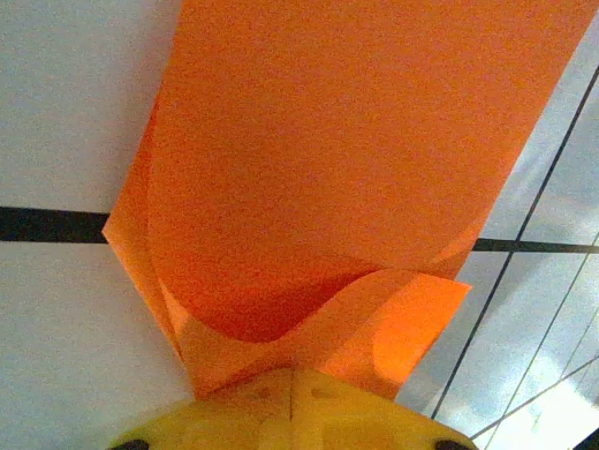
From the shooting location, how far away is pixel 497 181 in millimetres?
116

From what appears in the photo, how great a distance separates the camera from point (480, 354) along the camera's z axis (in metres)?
0.177

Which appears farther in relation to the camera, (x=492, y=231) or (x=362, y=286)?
(x=492, y=231)

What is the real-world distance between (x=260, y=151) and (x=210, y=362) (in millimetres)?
36

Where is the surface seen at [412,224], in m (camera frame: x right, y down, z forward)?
(0.024, 0.000, 0.098)

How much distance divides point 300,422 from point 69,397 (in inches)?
1.30

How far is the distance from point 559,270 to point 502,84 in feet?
0.430

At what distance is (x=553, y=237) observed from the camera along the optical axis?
176 millimetres

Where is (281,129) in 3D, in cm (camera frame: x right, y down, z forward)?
(-0.3, -1.4, 6.5)

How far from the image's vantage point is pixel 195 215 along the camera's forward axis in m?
0.061

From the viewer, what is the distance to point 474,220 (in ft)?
0.382

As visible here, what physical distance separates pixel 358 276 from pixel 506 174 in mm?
53

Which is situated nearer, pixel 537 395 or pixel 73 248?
pixel 73 248

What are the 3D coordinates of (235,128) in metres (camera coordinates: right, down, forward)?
(-0.008, -0.013, 0.060)

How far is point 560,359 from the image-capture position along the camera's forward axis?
0.289m

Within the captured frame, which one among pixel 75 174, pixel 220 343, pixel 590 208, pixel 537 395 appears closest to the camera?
pixel 75 174

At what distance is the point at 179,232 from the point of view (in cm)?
6.1

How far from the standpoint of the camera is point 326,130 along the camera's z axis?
0.071m

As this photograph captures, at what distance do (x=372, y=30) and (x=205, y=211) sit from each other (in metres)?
0.037

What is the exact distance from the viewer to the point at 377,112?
0.251 feet

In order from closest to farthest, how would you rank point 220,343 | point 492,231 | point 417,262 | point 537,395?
point 220,343 < point 417,262 < point 492,231 < point 537,395
